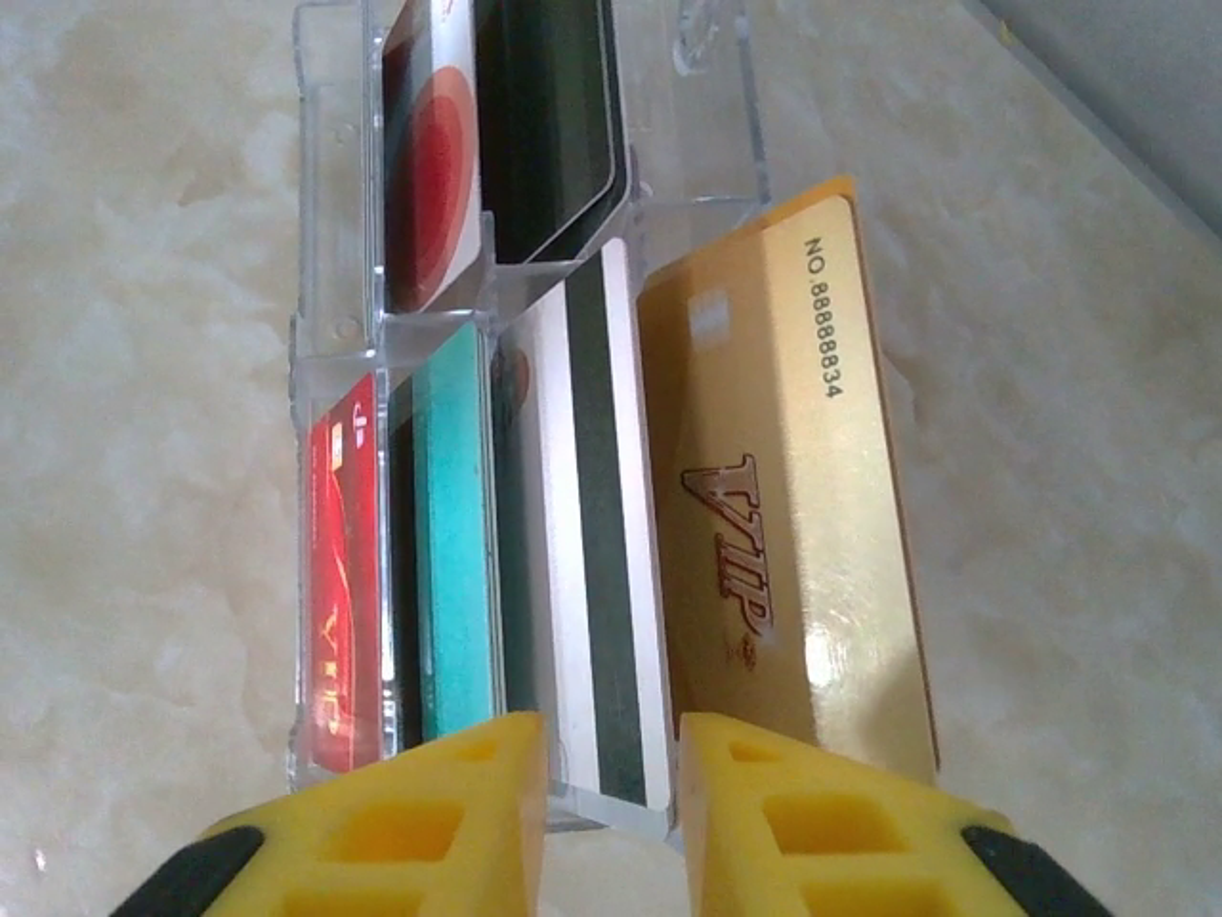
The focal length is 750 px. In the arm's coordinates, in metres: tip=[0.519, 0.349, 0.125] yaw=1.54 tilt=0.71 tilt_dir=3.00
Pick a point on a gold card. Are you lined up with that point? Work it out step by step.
Gold card: at (783, 554)
Going straight down, the gripper lands at: (604, 736)
Error right in the picture ≈ 0.025 m
Error up in the picture ≈ 0.026 m
Picture right, in the arm's axes = (cos(yaw), sin(yaw)) = (cos(1.54), sin(1.54)) = (0.031, 1.000)
Picture up, in the arm's axes = (-sin(yaw), cos(yaw)) = (-1.000, 0.031)
Move = error right * picture right + error up * picture up = 0.025 * (0.031, 1.000) + 0.026 * (-1.000, 0.031) = (-0.025, 0.026) m
New position = tip + move = (0.519, 0.349) + (-0.025, 0.026) = (0.494, 0.375) m
Length of the move = sqrt((-0.025)^2 + 0.026^2) = 0.036 m
Lined up (within 0.02 m)? 0.036 >= 0.02, so no
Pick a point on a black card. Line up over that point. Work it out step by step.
Black card: at (554, 113)
Going straight down, the gripper lands at: (604, 736)
Error right in the picture ≈ -0.009 m
Error up in the picture ≈ 0.107 m
Picture right, in the arm's axes = (cos(yaw), sin(yaw)) = (cos(1.54), sin(1.54)) = (0.031, 1.000)
Picture up, in the arm's axes = (-sin(yaw), cos(yaw)) = (-1.000, 0.031)
Move = error right * picture right + error up * picture up = -0.009 * (0.031, 1.000) + 0.107 * (-1.000, 0.031) = (-0.107, -0.006) m
New position = tip + move = (0.519, 0.349) + (-0.107, -0.006) = (0.412, 0.343) m
Length of the move = sqrt((-0.107)^2 + (-0.006)^2) = 0.107 m
Lined up already (within 0.02 m)? 0.107 >= 0.02, so no
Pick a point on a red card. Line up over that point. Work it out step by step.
Red card: at (338, 574)
Going straight down, the gripper lands at: (604, 736)
Error right in the picture ≈ -0.054 m
Error up in the picture ≈ 0.029 m
Picture right, in the arm's axes = (cos(yaw), sin(yaw)) = (cos(1.54), sin(1.54)) = (0.031, 1.000)
Picture up, in the arm's axes = (-sin(yaw), cos(yaw)) = (-1.000, 0.031)
Move = error right * picture right + error up * picture up = -0.054 * (0.031, 1.000) + 0.029 * (-1.000, 0.031) = (-0.031, -0.053) m
New position = tip + move = (0.519, 0.349) + (-0.031, -0.053) = (0.488, 0.296) m
Length of the move = sqrt((-0.031)^2 + (-0.053)^2) = 0.061 m
Lined up already (within 0.02 m)? 0.061 >= 0.02, so no
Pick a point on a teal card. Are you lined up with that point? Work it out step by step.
Teal card: at (447, 554)
Going straight down, the gripper lands at: (604, 736)
Error right in the picture ≈ -0.027 m
Error up in the picture ≈ 0.030 m
Picture right, in the arm's axes = (cos(yaw), sin(yaw)) = (cos(1.54), sin(1.54)) = (0.031, 1.000)
Picture up, in the arm's axes = (-sin(yaw), cos(yaw)) = (-1.000, 0.031)
Move = error right * picture right + error up * picture up = -0.027 * (0.031, 1.000) + 0.030 * (-1.000, 0.031) = (-0.031, -0.026) m
New position = tip + move = (0.519, 0.349) + (-0.031, -0.026) = (0.488, 0.323) m
Length of the move = sqrt((-0.031)^2 + (-0.026)^2) = 0.040 m
Lined up (within 0.02 m)? 0.040 >= 0.02, so no
